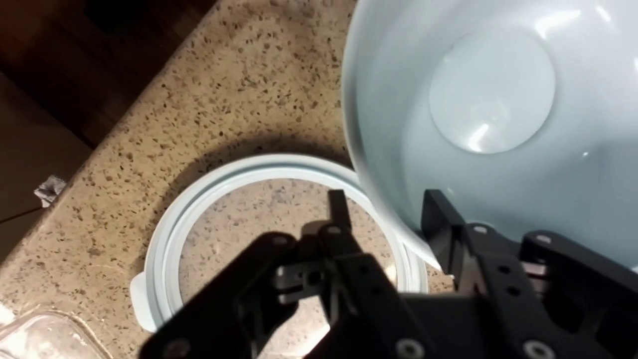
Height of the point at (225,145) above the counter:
0 millimetres.
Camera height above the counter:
236 millimetres.
